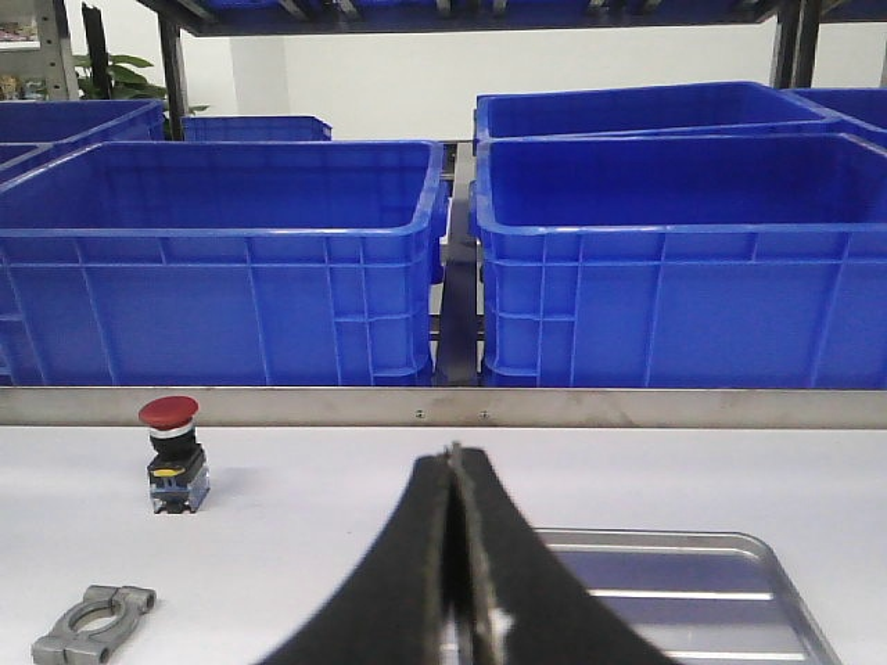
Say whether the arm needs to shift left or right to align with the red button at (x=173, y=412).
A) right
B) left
B
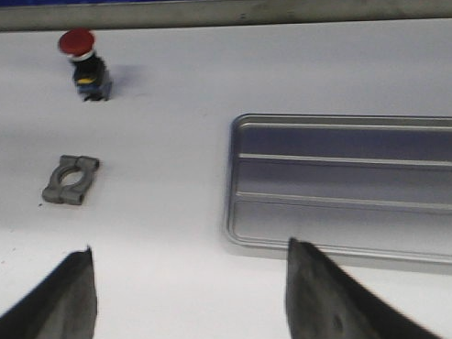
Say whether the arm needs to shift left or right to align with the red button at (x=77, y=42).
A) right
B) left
B
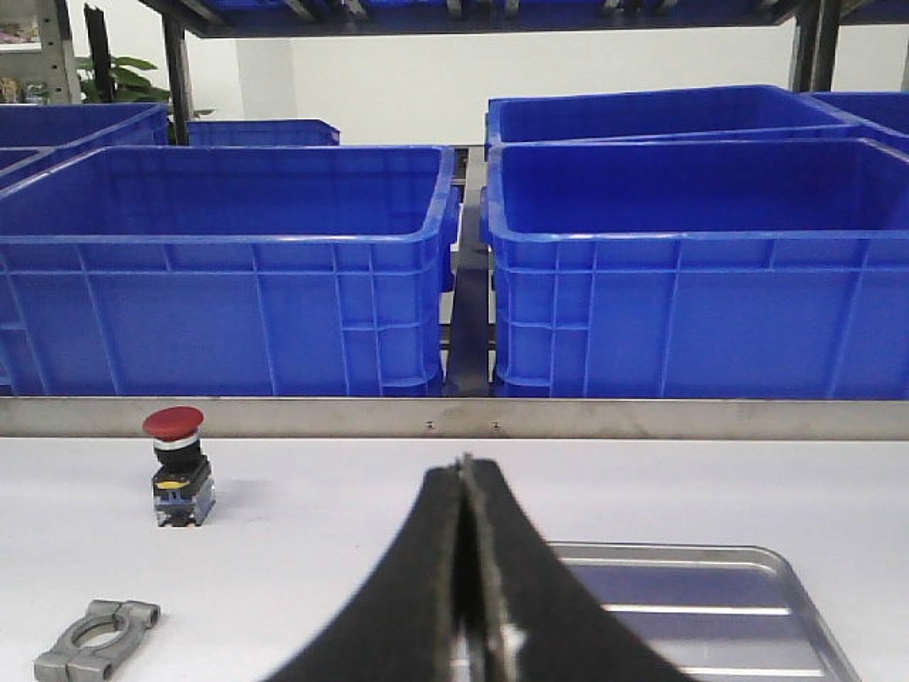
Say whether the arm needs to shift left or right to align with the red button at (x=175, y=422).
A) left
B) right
A
